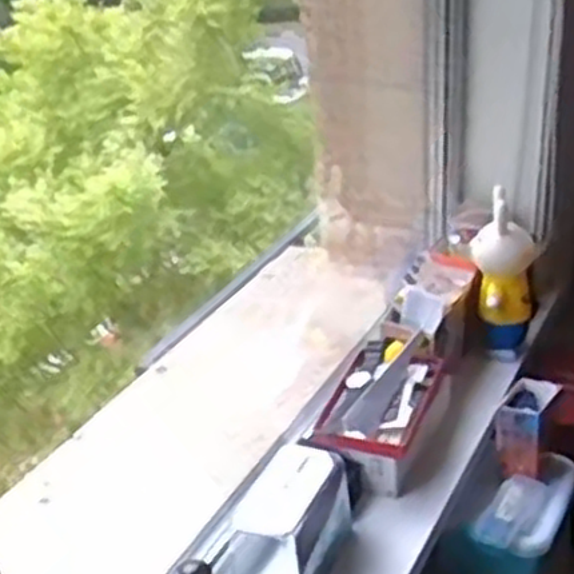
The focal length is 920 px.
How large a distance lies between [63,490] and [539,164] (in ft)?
2.497

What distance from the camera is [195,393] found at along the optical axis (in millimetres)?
1155

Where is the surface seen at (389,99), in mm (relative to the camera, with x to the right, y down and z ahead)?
(146, -256, 1350)

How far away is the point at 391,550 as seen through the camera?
0.889 m

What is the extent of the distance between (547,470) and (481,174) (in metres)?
0.440

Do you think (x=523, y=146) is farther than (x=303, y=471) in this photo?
Yes

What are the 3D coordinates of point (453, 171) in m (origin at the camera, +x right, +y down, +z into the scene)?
(0.234, -0.157, 1.322)

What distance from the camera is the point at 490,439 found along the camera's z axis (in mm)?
1049

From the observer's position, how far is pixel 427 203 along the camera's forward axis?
4.394 ft

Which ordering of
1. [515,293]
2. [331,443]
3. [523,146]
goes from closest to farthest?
[331,443] < [515,293] < [523,146]

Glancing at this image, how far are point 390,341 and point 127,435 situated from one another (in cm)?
33.0

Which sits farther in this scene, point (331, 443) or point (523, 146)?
point (523, 146)

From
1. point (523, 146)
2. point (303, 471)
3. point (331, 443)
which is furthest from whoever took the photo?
point (523, 146)

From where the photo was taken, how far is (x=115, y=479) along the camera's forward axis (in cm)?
106.8

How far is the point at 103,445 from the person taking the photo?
3.582 ft

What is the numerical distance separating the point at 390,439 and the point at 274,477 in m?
0.167

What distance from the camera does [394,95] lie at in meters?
1.340

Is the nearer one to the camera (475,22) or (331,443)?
(331,443)

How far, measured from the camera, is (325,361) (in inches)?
47.87

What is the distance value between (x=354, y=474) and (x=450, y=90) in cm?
57.5

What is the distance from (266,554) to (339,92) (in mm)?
794

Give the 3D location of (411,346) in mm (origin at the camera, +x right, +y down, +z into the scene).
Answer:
(150, 72, 1100)

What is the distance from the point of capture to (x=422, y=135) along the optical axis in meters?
1.308
